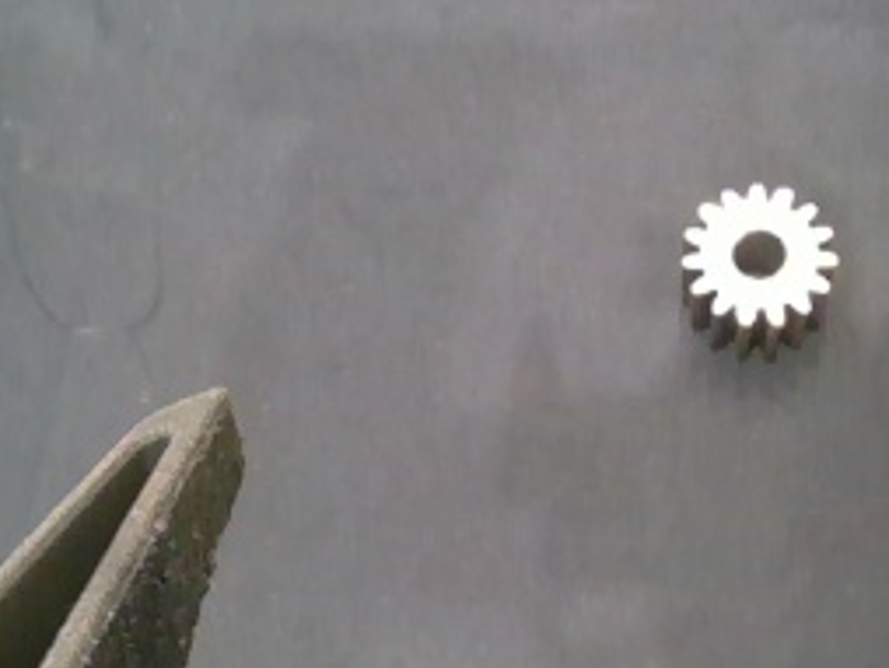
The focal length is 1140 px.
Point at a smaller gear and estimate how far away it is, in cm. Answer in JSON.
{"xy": [754, 267], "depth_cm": 32.1}
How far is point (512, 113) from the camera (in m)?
0.35
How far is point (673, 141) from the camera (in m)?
0.35
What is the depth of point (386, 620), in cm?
32.0
